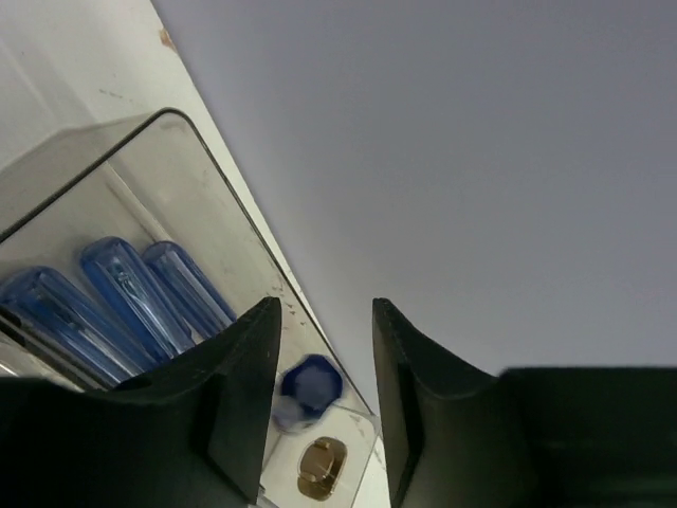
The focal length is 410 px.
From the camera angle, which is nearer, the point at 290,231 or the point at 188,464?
the point at 188,464

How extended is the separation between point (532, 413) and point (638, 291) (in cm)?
20.5

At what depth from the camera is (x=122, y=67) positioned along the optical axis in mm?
175

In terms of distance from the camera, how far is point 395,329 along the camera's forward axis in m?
0.107

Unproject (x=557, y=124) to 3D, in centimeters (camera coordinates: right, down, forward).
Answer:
(8.3, -5.2, 15.8)

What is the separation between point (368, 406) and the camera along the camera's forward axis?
38.6 cm

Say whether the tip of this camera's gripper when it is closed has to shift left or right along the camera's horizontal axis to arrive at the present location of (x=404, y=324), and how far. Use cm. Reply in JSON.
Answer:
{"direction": "right", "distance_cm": 2.3}

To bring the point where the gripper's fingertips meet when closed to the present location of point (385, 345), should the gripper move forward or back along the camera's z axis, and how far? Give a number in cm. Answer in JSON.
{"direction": "back", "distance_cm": 5.0}

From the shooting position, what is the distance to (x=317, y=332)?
12.09 inches

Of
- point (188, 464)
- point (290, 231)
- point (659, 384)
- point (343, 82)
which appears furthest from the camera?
point (290, 231)

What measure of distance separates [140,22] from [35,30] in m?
0.044

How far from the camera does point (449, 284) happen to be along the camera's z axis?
24.2 cm

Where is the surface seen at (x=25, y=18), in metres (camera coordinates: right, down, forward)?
(-0.112, -0.086, 0.146)

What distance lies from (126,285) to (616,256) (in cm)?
21.2

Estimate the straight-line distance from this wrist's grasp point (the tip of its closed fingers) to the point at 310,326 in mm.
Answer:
154

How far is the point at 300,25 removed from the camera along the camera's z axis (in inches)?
6.78

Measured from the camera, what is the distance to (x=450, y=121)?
17.4 cm

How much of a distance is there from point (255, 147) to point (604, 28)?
16.5cm

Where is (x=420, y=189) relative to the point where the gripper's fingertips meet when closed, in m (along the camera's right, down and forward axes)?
(0.045, -0.051, 0.055)

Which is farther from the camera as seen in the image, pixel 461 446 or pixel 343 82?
pixel 343 82

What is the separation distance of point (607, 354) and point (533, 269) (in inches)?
2.85

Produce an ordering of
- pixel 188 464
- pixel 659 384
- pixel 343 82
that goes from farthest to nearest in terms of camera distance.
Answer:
pixel 343 82
pixel 188 464
pixel 659 384

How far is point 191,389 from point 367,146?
0.158m

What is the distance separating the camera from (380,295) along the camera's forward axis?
276 mm

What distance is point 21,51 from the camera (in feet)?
0.475

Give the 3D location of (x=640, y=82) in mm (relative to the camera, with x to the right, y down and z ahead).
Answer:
(101, -60, 138)
